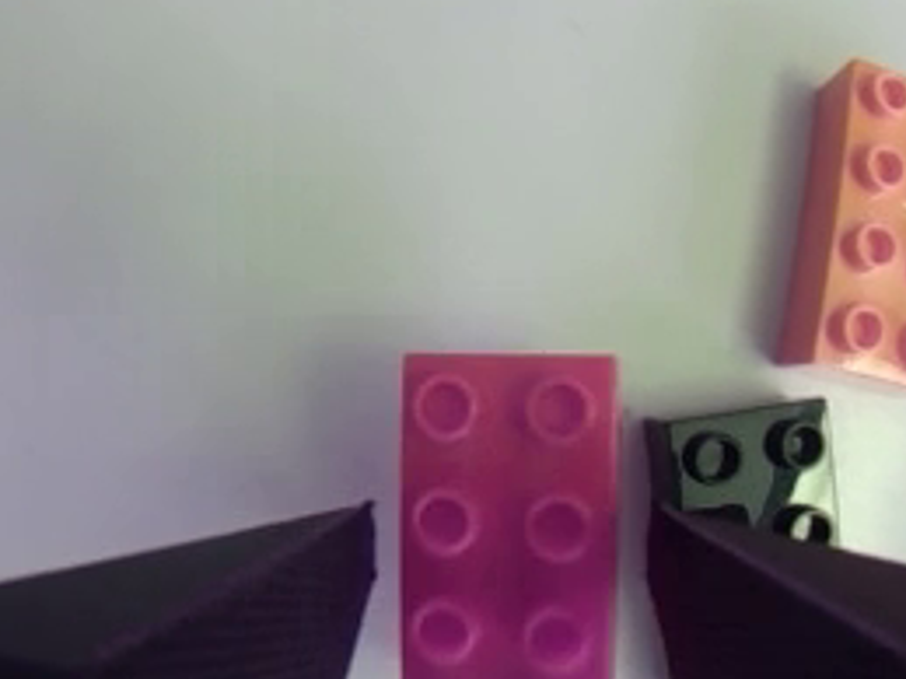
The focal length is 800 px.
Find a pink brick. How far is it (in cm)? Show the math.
Location: (508, 414)
Edges: (404, 563), (613, 563)
Size in the image = 613 - 404 = 209 px
Physical size: about 3.6 cm
Distance = focal length * physical size / size in the image = 800 * 3.6 / 209 = 13.8 cm
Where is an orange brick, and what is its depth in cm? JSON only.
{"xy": [876, 292], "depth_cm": 14.1}
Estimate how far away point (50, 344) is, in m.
0.149
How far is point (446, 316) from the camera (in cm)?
15.5
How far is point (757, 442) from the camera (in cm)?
13.8
